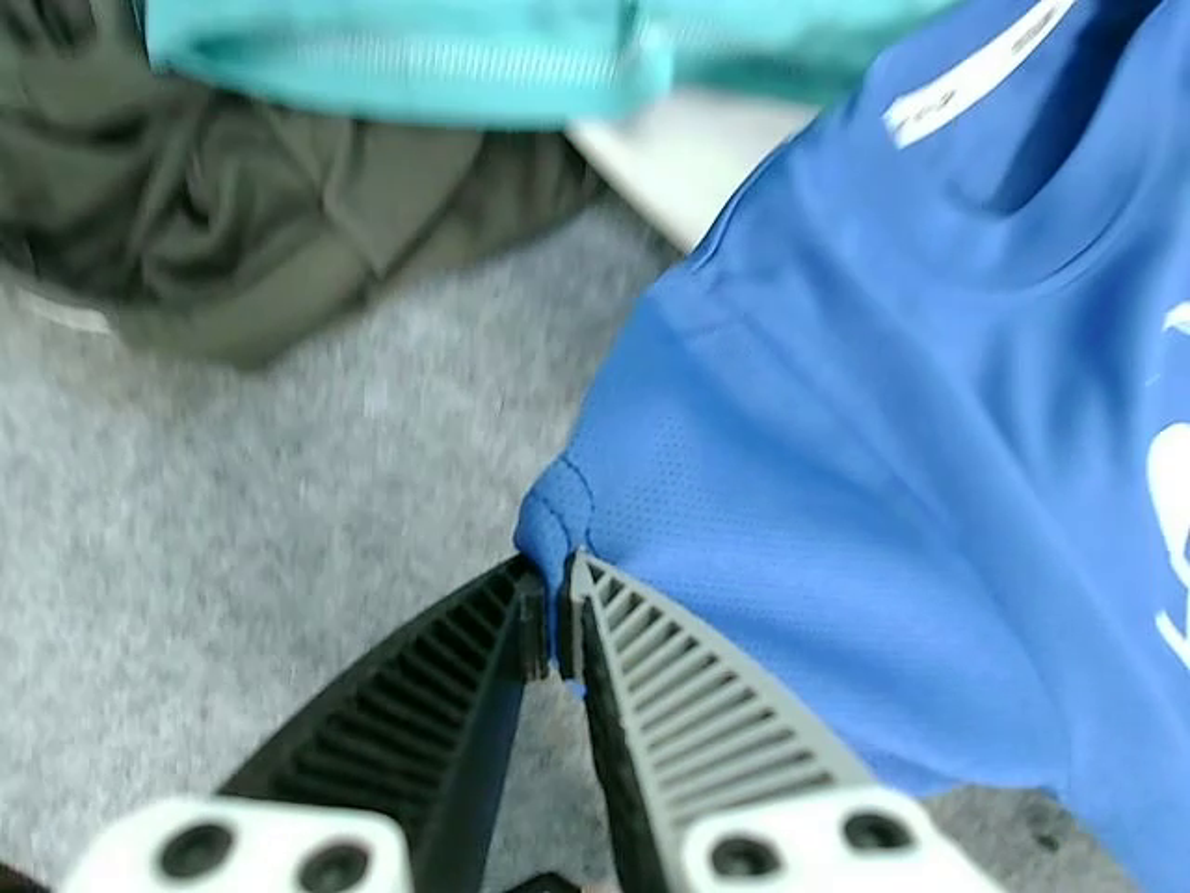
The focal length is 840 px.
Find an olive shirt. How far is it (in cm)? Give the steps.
Location: (240, 226)
Edges: (221, 361), (298, 113)
Apparent span = sqrt((298 - 221)**2 + (361 - 113)**2) = 260 px
Real span ~ 7.5 cm
Distance from the camera = focal length * real span / apparent span = 840 * 7.5 / 260 = 24.2 cm
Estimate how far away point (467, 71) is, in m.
0.232
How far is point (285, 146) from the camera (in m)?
0.245
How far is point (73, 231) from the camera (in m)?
0.252
